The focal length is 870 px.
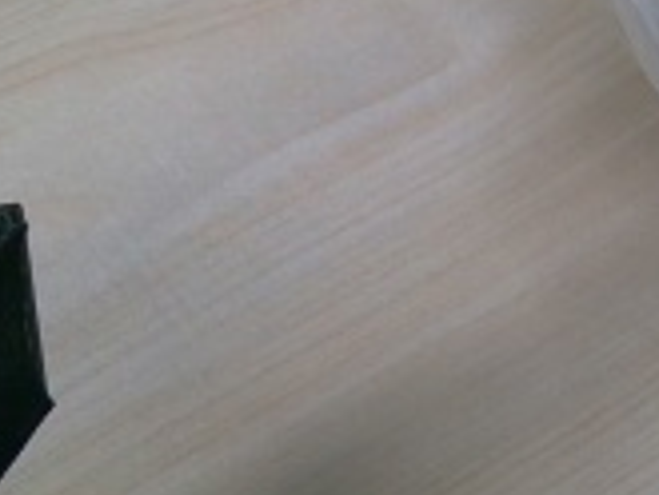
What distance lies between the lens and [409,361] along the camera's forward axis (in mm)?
152

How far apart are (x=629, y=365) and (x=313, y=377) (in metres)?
0.056

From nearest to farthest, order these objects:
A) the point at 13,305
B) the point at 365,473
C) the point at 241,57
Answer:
the point at 13,305, the point at 365,473, the point at 241,57

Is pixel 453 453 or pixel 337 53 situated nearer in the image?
pixel 453 453

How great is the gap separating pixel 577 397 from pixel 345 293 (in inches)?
1.77

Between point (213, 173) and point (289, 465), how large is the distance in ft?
0.179

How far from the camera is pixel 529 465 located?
14.7 cm

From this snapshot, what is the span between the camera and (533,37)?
0.563ft

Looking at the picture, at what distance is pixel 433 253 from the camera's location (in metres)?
0.158

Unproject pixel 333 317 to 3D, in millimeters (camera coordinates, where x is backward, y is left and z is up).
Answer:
(-155, -1, -12)

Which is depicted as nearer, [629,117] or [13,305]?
[13,305]

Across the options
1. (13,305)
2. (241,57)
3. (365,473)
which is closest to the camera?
(13,305)

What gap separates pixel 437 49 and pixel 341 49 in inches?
0.75

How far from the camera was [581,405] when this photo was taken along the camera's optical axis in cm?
15.0

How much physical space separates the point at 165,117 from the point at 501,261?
0.224ft

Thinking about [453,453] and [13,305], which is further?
[453,453]

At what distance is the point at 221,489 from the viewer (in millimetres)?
146

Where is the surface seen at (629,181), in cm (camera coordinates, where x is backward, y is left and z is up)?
(-16.3, -5.8, 1.3)

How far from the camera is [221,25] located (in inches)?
6.77

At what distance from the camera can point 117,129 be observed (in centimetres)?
16.5

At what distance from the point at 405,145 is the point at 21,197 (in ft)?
0.232

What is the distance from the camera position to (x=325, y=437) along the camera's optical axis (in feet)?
0.488

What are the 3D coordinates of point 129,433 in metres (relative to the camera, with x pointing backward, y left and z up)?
(-0.149, 0.033, -0.031)
